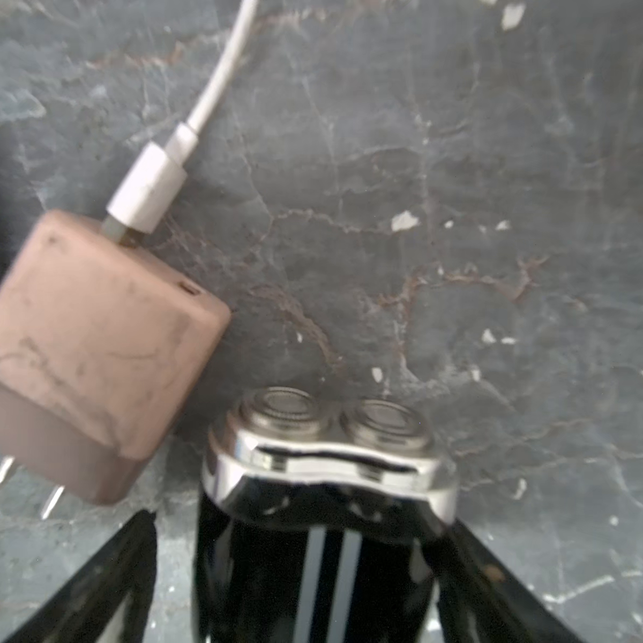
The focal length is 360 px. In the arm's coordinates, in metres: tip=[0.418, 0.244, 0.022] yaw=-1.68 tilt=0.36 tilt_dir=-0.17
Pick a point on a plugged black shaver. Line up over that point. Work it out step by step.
Plugged black shaver: pixel (322, 473)
Going straight down, the gripper lands at: (302, 527)
Gap right in the picture ≈ 0.003 m
Gap up in the picture ≈ 0.026 m
Picture right, in the arm's axes = (cos(yaw), sin(yaw)) = (cos(-1.68), sin(-1.68)) = (-0.109, -0.994)
Picture up, in the arm's axes = (-sin(yaw), cos(yaw)) = (0.994, -0.109)
Move = gap right × picture right + gap up × picture up = 0.003 × (-0.109, -0.994) + 0.026 × (0.994, -0.109) = (0.026, -0.006) m
Goal = tip + move = (0.418, 0.244) + (0.026, -0.006) = (0.444, 0.238) m
Distance to move = √(0.026² + (-0.006)²) = 0.027 m
Already lined up (within 0.02 m)? 0.027 ≥ 0.02, so no
